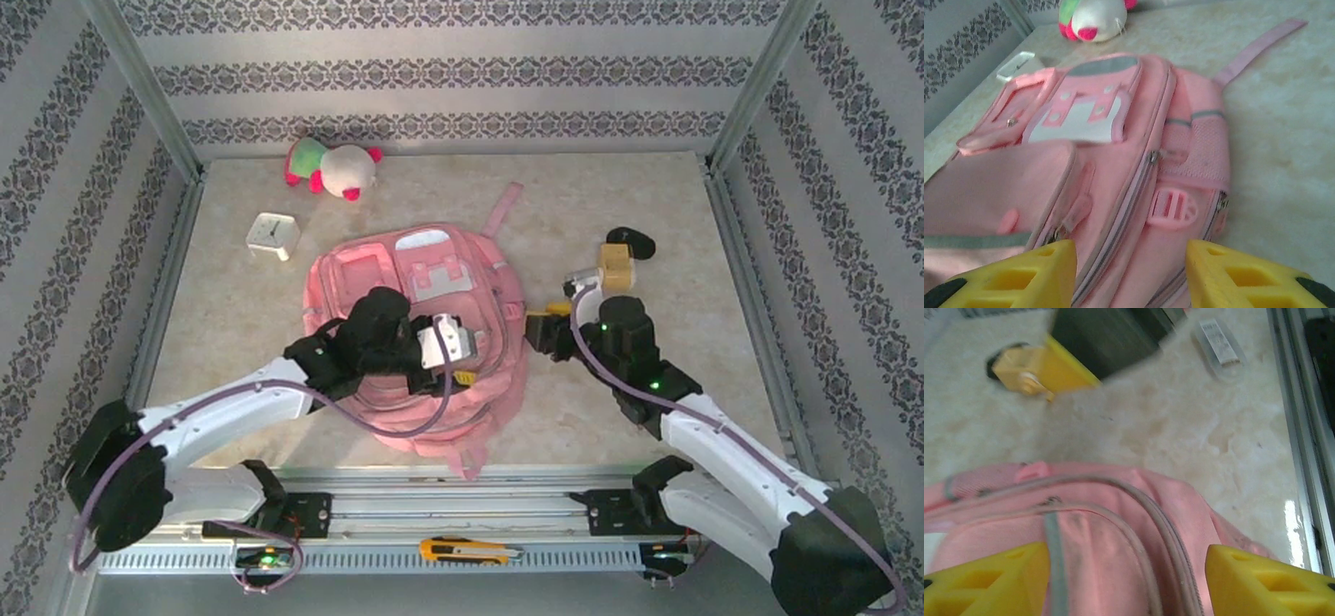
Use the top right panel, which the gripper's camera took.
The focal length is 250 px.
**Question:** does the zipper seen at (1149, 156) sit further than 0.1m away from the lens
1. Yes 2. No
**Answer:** 1

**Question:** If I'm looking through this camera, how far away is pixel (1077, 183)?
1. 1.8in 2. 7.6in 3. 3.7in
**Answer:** 2

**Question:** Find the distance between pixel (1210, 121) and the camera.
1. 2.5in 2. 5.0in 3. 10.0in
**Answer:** 3

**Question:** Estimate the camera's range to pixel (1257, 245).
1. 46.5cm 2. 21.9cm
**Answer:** 2

